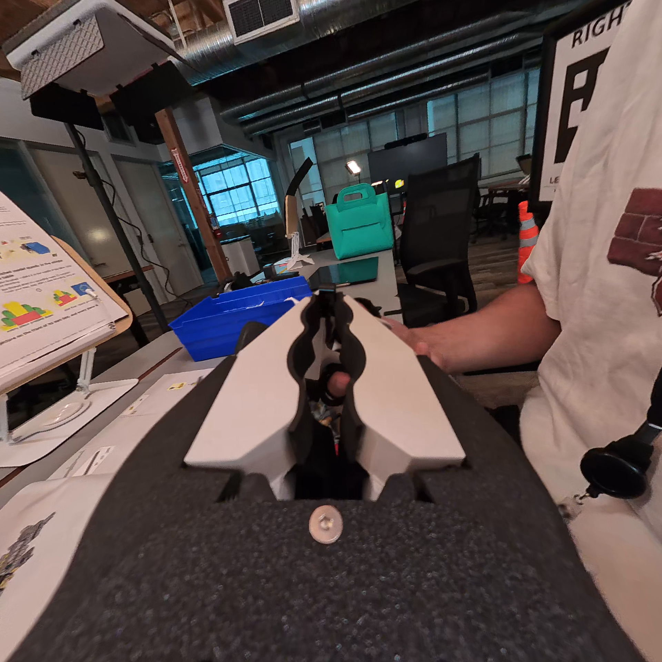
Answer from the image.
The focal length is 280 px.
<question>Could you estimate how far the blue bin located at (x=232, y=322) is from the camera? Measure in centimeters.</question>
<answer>59.3 cm</answer>
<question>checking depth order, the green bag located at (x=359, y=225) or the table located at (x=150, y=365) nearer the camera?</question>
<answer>the table</answer>
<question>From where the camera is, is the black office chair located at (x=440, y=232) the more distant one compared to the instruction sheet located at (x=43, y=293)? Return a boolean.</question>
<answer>true</answer>
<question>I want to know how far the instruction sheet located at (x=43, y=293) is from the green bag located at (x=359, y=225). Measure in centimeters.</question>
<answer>116.9 cm</answer>
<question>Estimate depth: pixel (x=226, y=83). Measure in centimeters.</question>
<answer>469.8 cm</answer>
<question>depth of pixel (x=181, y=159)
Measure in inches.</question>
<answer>157.9 in</answer>
